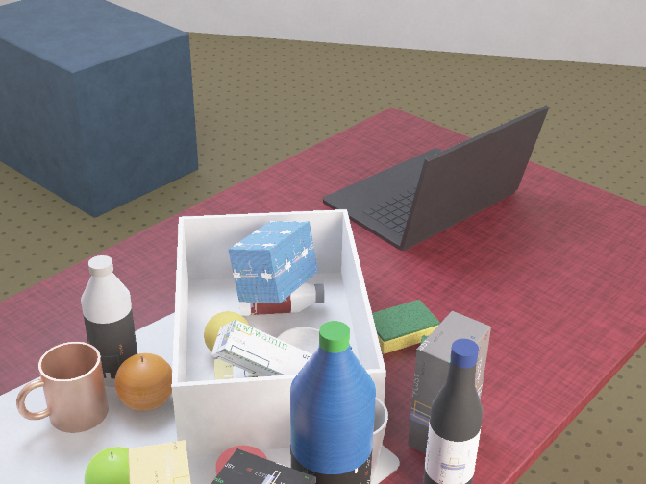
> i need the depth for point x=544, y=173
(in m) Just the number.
1.79
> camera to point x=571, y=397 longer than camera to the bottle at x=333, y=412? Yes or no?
Yes
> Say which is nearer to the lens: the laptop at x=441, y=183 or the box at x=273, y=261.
box
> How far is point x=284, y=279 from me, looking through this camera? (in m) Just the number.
1.31
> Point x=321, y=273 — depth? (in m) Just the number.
1.49
